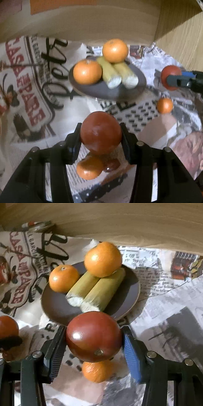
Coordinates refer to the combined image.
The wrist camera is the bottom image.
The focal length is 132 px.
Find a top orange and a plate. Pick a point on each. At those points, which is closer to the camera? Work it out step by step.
Top orange: at (103, 259), depth ≈ 19.8 cm
Plate: at (58, 305), depth ≈ 24.5 cm
Compare the depths: 19.8 < 24.5
Closer to the camera: top orange
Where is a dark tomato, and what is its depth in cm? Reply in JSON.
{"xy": [93, 336], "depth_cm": 9.7}
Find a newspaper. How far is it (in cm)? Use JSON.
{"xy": [191, 305], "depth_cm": 19.3}
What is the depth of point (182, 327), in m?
0.172
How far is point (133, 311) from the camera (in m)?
0.216
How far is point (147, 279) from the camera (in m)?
0.277
